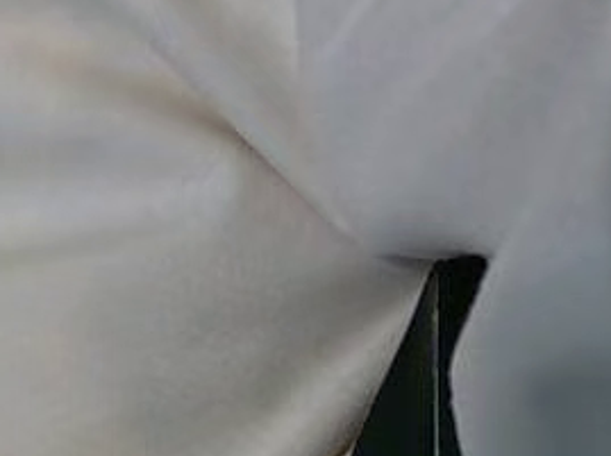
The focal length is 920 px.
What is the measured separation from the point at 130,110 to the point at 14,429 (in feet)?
0.129

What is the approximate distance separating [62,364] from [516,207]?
2.16 inches

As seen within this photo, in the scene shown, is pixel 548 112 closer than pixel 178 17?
Yes

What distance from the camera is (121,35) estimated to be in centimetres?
11.5

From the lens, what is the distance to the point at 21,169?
117mm

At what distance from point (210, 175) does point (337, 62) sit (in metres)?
0.025

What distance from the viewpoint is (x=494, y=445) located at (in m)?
0.067

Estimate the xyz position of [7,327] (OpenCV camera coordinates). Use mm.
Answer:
(-32, 11, 107)

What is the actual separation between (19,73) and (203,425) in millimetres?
51

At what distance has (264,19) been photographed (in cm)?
10.5

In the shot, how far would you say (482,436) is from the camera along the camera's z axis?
68 millimetres

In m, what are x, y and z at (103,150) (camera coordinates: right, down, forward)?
(-0.024, -0.010, 0.116)

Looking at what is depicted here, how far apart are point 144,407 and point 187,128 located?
34mm

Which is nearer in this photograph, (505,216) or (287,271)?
(505,216)

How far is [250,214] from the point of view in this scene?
0.103m

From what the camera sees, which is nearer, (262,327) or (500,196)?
(500,196)

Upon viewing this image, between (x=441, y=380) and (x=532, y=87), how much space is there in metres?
0.026

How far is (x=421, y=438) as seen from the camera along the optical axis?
0.074 metres

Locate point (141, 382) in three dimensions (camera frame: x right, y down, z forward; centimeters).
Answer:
(-1.6, 1.6, 9.9)

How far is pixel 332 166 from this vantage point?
96mm

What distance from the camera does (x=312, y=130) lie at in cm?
9.9
